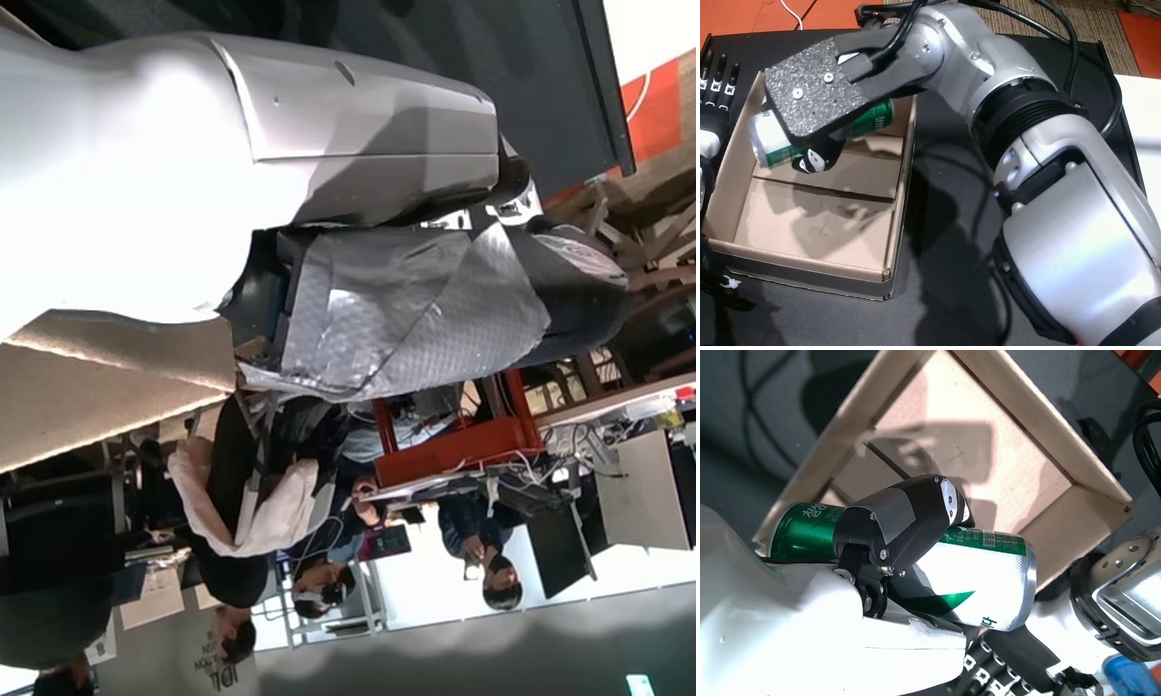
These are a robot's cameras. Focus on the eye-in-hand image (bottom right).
depth reading for the surface at x=1059, y=538 ... 25.2 centimeters.
the box floor at x=988, y=458 distance from lens ... 28.0 centimeters.
the surface at x=786, y=376 camera depth ... 25.3 centimeters.
the surface at x=836, y=381 camera distance ... 25.4 centimeters.
distance from camera to the surface at x=882, y=434 ... 27.4 centimeters.
the surface at x=752, y=402 observed depth ... 26.3 centimeters.
depth of the surface at x=1122, y=418 ... 26.1 centimeters.
distance the box floor at x=988, y=458 to the surface at x=882, y=434 ... 10.6 centimeters.
